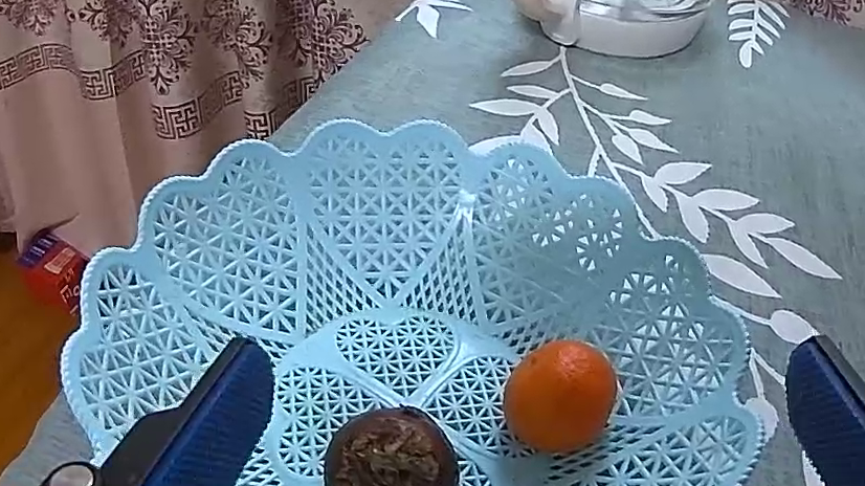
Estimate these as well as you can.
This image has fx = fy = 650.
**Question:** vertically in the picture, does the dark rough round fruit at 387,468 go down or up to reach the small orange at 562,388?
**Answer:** up

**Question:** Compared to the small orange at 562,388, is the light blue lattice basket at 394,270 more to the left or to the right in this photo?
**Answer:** left

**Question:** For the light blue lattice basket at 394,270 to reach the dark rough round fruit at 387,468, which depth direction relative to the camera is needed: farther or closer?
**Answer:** closer

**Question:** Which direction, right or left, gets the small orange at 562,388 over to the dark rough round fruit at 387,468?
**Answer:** left

